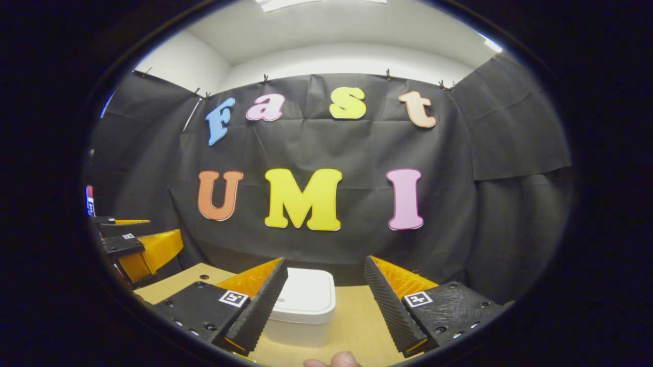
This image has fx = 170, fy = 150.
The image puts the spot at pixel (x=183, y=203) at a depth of 73.2 centimetres.
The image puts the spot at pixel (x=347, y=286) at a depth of 70.5 centimetres.
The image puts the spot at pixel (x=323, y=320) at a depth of 24.3 centimetres.
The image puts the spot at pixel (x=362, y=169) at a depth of 68.3 centimetres.
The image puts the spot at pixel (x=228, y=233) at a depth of 71.2 centimetres.
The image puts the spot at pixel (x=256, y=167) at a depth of 73.7 centimetres.
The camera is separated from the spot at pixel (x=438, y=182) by 61.4 centimetres.
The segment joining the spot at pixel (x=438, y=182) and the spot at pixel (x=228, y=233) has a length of 102.2 centimetres.
